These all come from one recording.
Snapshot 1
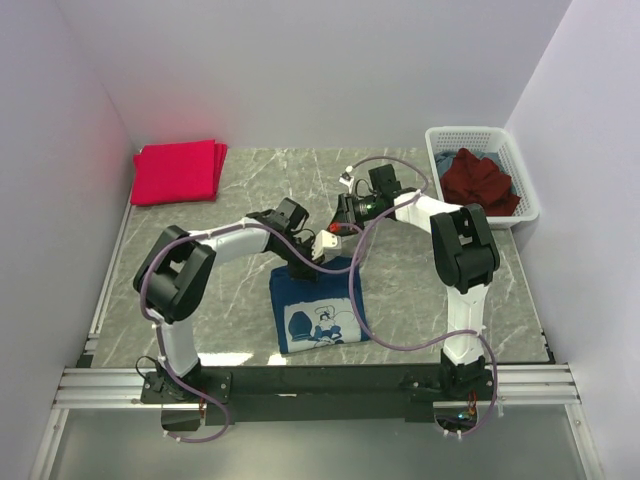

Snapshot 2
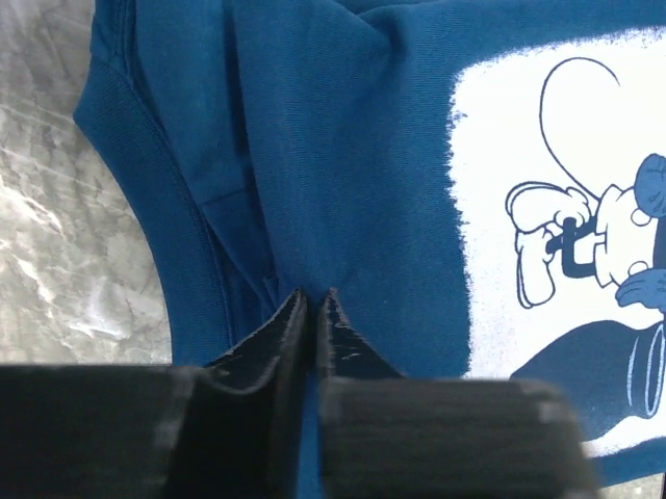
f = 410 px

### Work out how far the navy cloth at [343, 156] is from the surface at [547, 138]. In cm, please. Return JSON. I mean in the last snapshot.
{"answer_cm": 8.0}

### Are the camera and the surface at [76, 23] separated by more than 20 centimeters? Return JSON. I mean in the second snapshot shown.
{"answer": false}

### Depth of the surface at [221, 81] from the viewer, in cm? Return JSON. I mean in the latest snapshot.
{"answer_cm": 14.2}

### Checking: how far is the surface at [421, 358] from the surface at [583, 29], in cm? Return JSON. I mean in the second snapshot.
{"answer_cm": 14.0}

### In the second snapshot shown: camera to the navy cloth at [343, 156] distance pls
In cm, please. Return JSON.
{"answer_cm": 14.9}

